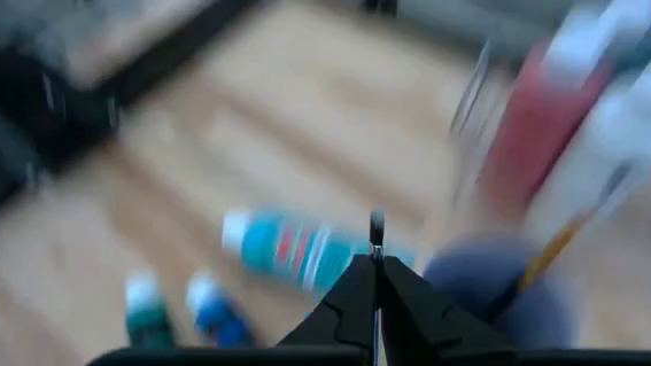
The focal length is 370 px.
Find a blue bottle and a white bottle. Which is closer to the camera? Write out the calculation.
Blue bottle: at (288, 247), depth: about 29.4 cm
White bottle: at (643, 119), depth: about 19.5 cm
Compare the depths: 19.5 < 29.4
Closer to the camera: white bottle
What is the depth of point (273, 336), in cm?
31.0
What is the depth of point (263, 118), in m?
0.43
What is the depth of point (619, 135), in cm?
20.3
